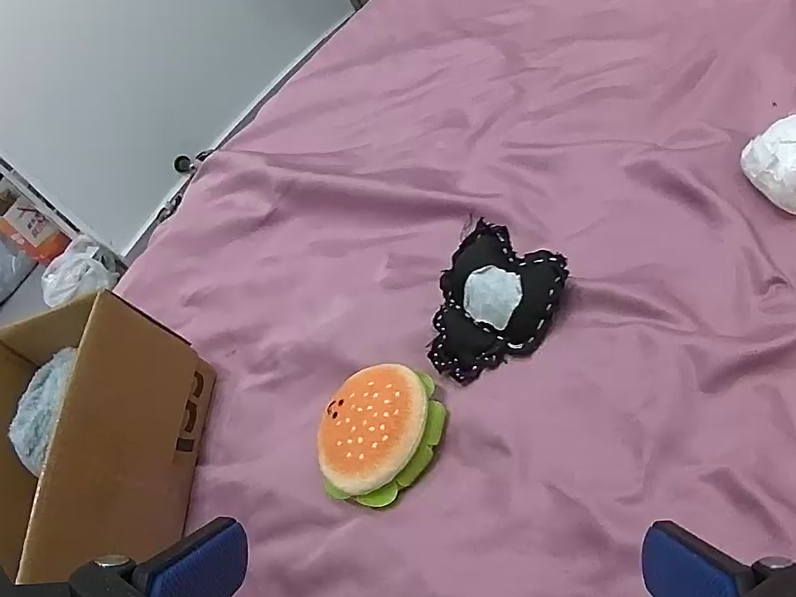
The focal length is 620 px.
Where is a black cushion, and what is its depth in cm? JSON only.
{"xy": [497, 302], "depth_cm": 25.8}
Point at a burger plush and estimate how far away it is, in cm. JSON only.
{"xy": [381, 439], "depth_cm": 24.8}
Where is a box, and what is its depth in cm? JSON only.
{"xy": [112, 426], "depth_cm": 27.6}
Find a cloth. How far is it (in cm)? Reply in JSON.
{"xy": [716, 410], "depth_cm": 21.1}
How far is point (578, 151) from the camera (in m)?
0.31
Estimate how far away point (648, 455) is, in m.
0.21
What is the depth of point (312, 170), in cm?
38.9
